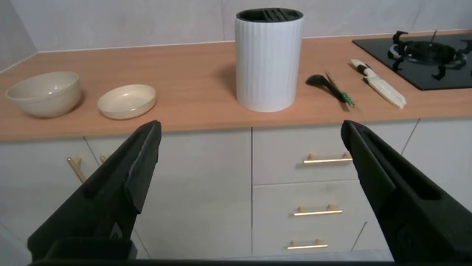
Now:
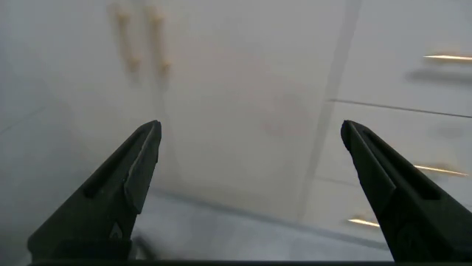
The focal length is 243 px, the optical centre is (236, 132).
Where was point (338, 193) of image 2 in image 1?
[276, 233]
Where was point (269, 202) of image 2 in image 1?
[229, 248]
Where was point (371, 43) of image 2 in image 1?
[271, 157]
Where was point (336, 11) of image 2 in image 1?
[244, 145]
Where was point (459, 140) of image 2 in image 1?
[337, 192]
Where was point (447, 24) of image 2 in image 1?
[310, 145]
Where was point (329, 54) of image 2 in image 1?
[246, 165]
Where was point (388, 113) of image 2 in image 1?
[293, 187]
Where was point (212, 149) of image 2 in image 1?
[176, 225]
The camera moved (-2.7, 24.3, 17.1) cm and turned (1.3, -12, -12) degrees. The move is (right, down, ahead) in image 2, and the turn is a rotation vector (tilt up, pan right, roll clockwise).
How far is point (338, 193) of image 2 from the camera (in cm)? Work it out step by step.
Match in image 1: (276, 233)
Lens distortion: small
With the camera's turn undone = (276, 233) rotated by (-1.3, 12, 12) degrees = (307, 257)
Shift in y = 257 − 193 = 64 px
Pixels from centre = 257 − 132 = 125 px
Depth = (focal length × move down − pixels from centre × move ahead) / shift = (243 × 24.3 − 125 × 17.1) / 64 = (5904.9 − 2137.5) / 64 = 3767.4 / 64 = 58.9 cm
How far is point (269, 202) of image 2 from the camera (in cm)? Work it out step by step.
Match in image 1: (229, 248)
Lens distortion: small
With the camera's turn undone = (229, 248) rotated by (-1.3, 12, 12) degrees = (255, 257)
Shift in y = 257 − 202 = 55 px
Pixels from centre = 257 − 132 = 125 px
Depth = (focal length × move down − pixels from centre × move ahead) / shift = (243 × 24.3 − 125 × 17.1) / 55 = (5904.9 − 2137.5) / 55 = 3767.4 / 55 = 68.5 cm
